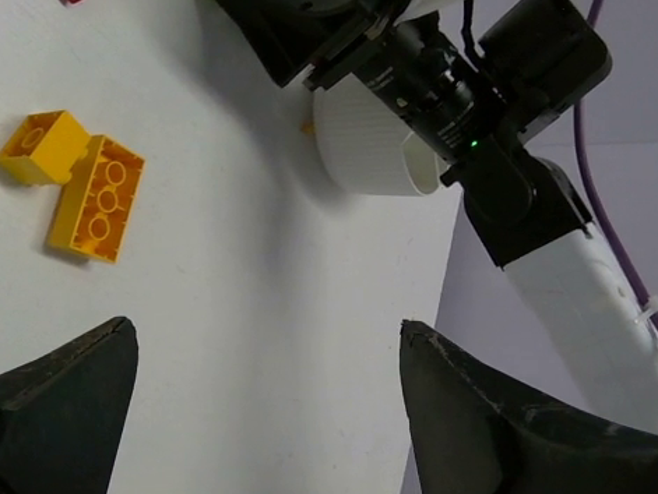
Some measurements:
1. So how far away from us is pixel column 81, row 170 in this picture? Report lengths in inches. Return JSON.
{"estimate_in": 11.1}
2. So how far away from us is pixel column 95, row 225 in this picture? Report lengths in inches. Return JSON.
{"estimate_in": 11.5}
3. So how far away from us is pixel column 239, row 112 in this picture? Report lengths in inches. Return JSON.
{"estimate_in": 16.5}
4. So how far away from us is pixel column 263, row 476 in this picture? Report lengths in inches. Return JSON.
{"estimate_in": 18.7}
